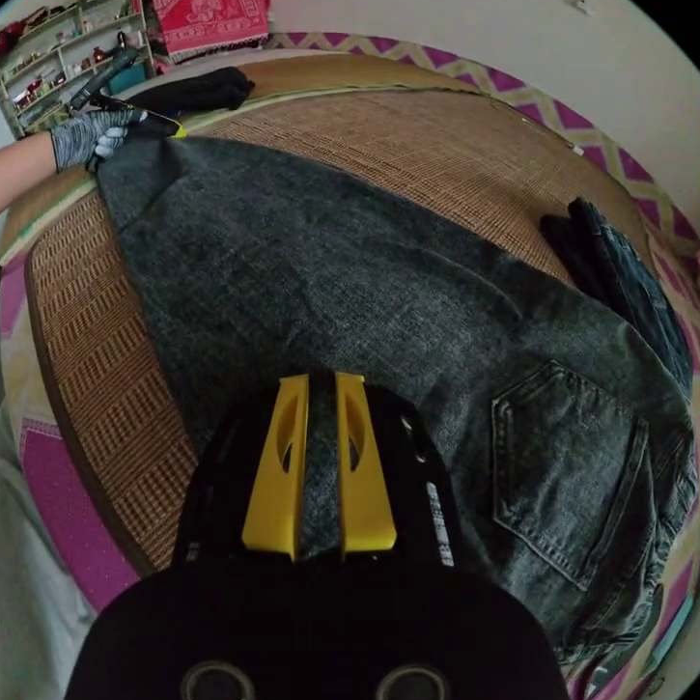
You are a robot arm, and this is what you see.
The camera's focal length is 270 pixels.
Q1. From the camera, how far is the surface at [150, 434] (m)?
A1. 0.200

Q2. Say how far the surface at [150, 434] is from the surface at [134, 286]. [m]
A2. 0.185

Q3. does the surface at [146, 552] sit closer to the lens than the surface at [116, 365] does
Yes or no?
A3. Yes

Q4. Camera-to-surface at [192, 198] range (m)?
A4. 0.333

